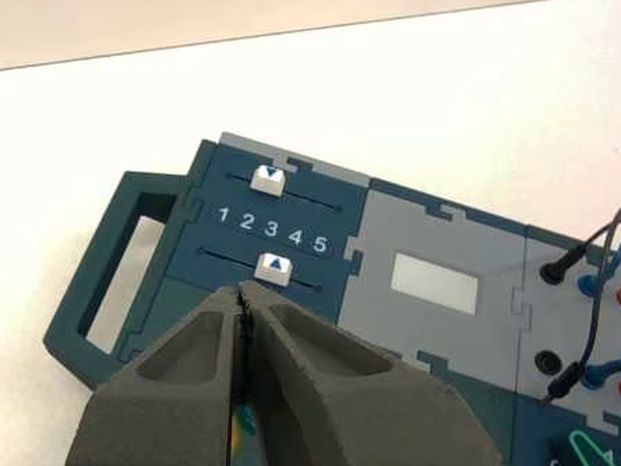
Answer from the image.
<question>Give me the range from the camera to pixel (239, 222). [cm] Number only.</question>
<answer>36.0</answer>
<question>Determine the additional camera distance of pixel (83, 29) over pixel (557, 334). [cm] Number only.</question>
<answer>10.3</answer>
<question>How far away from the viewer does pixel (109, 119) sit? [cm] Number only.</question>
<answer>47.9</answer>
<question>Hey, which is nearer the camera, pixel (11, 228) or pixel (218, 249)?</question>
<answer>pixel (218, 249)</answer>
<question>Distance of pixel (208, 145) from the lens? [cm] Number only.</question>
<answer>38.2</answer>
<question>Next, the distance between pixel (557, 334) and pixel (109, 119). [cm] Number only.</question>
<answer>35.4</answer>
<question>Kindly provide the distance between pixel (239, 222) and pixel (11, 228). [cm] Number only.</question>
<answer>18.4</answer>
